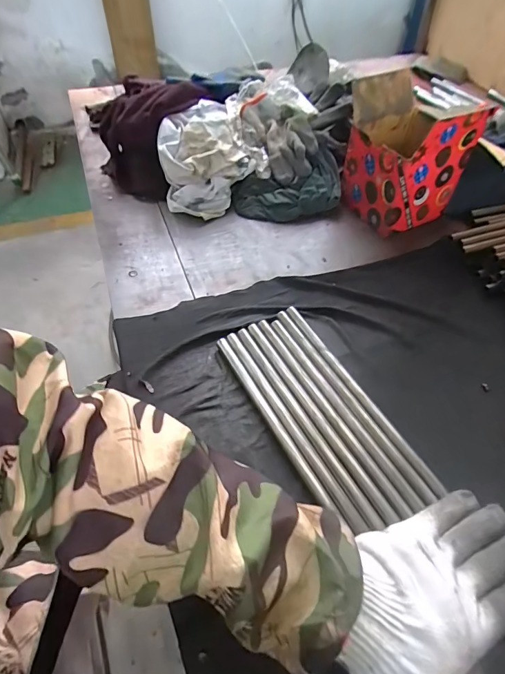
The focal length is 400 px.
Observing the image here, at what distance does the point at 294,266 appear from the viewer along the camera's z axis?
22.57 inches

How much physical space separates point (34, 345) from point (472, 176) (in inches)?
27.36

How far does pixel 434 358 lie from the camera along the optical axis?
0.47 m

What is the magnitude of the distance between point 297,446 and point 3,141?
1.87m

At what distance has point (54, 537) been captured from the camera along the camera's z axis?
20.7 centimetres

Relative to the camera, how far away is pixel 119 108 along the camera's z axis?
2.260ft

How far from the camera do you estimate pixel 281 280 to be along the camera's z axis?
1.825ft

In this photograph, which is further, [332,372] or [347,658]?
[332,372]

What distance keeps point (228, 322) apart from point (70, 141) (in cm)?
180.5

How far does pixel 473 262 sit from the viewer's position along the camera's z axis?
557 millimetres

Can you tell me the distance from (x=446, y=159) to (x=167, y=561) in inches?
23.48

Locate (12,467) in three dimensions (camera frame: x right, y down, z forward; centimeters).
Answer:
(-11.6, 6.3, 19.1)

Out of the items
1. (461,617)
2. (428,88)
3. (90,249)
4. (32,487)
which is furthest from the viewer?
(90,249)

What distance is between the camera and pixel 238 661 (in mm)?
284

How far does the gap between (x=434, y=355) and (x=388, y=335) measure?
0.06 meters

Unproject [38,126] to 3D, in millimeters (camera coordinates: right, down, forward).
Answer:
(-1041, -1023, 1958)

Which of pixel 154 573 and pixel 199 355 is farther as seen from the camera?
pixel 199 355

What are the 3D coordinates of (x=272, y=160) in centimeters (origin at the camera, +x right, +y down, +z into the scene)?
(3.3, -29.3, 66.5)

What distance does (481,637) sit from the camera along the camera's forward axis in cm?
25.9

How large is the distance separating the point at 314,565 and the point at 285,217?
20.59 inches

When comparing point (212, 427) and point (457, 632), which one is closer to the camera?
point (457, 632)

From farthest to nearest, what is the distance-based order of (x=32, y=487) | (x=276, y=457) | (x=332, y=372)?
(x=332, y=372) > (x=276, y=457) > (x=32, y=487)

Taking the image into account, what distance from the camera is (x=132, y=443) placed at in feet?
0.74
